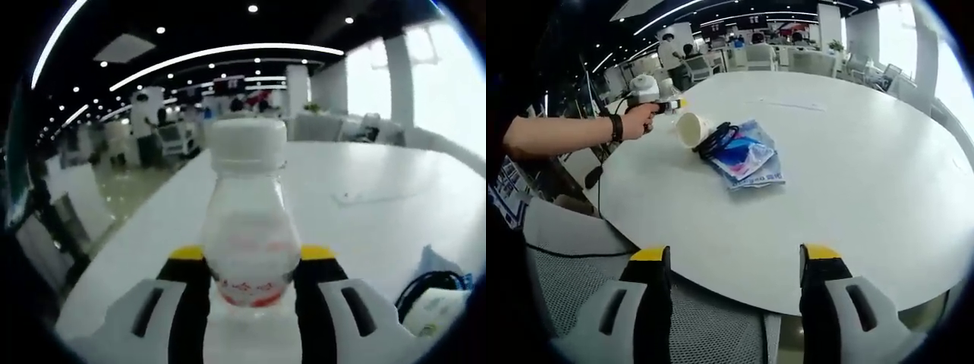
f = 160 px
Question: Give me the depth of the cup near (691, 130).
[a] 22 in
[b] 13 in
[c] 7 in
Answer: [b] 13 in

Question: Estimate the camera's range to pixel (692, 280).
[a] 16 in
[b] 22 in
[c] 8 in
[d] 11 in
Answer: [c] 8 in

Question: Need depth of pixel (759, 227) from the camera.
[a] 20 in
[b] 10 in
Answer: [b] 10 in

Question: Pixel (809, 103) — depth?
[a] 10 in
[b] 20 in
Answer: [b] 20 in

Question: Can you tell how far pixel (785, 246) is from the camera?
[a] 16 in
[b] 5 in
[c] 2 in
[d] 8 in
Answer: [d] 8 in

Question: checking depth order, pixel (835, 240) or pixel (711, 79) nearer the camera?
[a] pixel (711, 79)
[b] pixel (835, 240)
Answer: [b] pixel (835, 240)

